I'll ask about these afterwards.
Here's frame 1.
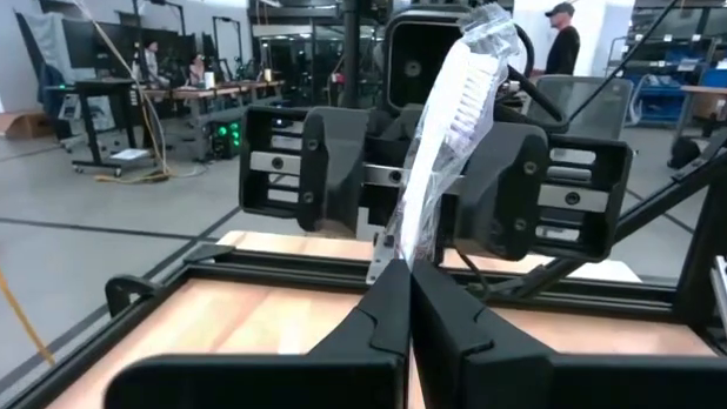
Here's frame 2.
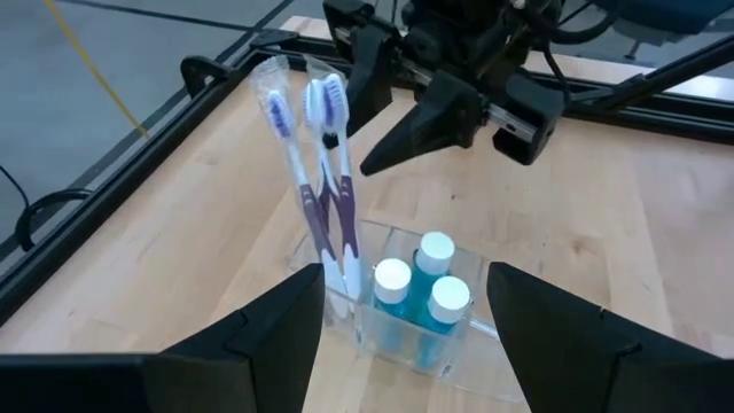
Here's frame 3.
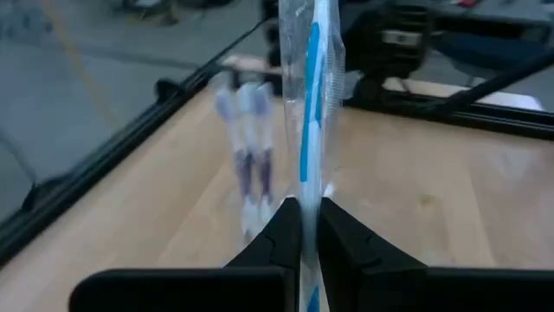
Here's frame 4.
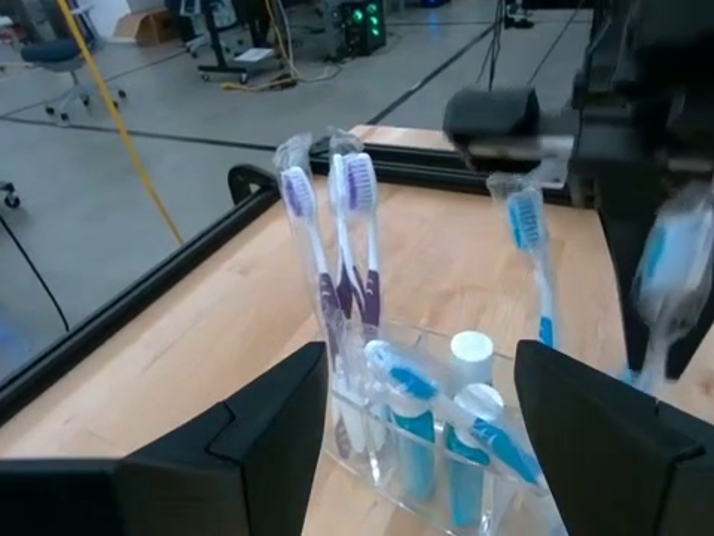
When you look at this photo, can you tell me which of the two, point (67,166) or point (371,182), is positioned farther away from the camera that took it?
point (67,166)
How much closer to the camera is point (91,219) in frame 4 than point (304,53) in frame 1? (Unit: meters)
2.29 metres
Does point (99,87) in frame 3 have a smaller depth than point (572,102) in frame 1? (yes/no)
no
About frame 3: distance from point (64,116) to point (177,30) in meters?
around 1.94 metres
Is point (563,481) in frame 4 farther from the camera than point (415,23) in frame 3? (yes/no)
no
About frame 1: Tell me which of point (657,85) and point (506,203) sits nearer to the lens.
point (506,203)
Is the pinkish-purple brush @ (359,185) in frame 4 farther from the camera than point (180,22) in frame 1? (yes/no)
no
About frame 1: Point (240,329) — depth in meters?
around 0.48 metres
